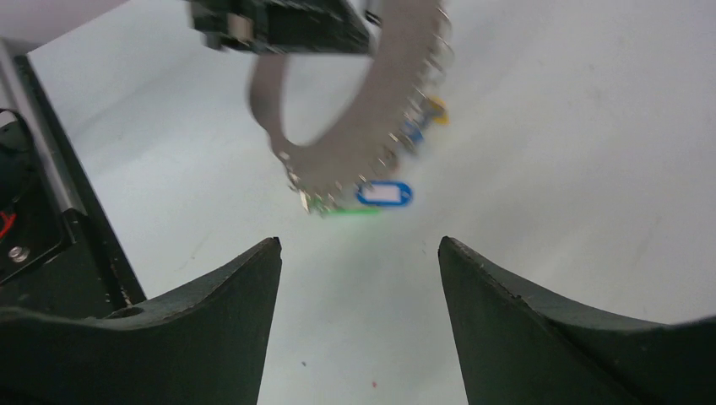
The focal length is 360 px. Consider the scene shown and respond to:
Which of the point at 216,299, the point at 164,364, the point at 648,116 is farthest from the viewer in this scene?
the point at 648,116

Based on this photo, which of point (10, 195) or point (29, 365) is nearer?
point (29, 365)

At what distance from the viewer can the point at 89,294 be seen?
304 mm

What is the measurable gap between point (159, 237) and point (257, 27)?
234 mm

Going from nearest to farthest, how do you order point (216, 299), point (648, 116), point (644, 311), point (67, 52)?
point (216, 299) < point (644, 311) < point (648, 116) < point (67, 52)

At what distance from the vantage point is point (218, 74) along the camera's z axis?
1.378 feet

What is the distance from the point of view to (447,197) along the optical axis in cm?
30.9

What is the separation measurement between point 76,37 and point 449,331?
606mm

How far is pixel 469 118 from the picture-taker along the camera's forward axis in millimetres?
346

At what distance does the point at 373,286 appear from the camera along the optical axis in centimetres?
28.1

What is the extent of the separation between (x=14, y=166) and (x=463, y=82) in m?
0.446

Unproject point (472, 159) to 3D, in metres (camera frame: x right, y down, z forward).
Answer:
(0.100, -0.040, 0.324)

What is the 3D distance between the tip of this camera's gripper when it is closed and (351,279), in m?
0.143

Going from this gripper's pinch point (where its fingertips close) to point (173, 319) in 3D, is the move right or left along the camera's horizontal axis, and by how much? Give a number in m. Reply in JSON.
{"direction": "left", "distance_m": 0.034}

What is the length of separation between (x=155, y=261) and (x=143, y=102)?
206mm

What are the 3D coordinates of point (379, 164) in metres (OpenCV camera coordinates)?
(0.014, -0.030, 0.271)

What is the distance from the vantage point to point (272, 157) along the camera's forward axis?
35.2 centimetres

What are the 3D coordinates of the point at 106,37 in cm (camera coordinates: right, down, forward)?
(-34.3, -22.5, 48.5)

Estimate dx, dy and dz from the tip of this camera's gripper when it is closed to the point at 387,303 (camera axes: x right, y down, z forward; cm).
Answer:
(2.1, 5.8, 12.4)

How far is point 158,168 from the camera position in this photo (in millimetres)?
364

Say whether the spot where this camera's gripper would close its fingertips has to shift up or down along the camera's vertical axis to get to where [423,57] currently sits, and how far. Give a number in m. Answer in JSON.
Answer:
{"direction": "up", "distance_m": 0.118}

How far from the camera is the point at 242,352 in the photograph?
0.332ft

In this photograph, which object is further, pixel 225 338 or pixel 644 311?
pixel 644 311

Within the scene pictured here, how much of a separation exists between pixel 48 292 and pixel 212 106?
22.8cm

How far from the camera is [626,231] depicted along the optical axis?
27.7 centimetres

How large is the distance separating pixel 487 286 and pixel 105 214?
1.240 ft

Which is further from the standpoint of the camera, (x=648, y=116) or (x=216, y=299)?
(x=648, y=116)
